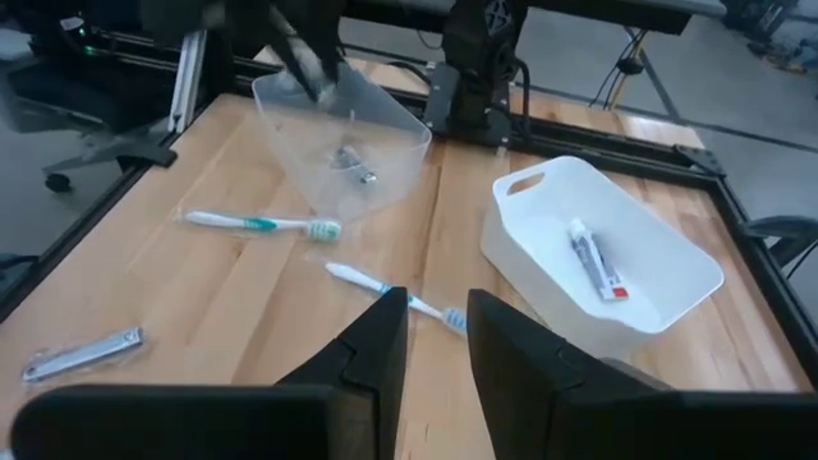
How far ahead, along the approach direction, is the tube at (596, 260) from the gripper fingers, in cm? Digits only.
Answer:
30.8
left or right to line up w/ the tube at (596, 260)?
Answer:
right
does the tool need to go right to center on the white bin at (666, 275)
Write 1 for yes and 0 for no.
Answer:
1
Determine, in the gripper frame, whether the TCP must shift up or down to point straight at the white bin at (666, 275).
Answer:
down
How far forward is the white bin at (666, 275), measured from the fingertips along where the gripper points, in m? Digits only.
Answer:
0.274
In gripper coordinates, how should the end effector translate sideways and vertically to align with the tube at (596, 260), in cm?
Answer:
19.3 to the right, 12.7 down
